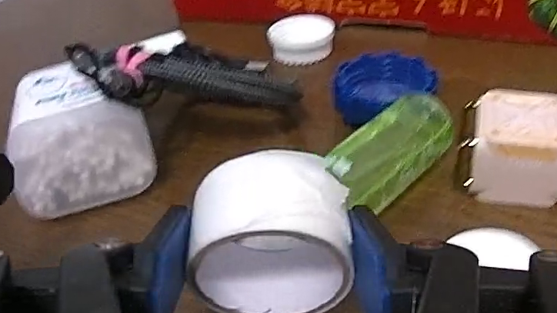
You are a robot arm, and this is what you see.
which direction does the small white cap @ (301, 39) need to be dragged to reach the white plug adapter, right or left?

right

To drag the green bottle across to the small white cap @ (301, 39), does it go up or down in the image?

up

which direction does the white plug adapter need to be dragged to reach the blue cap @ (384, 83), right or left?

left

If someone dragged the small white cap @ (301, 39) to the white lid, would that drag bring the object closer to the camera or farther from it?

closer

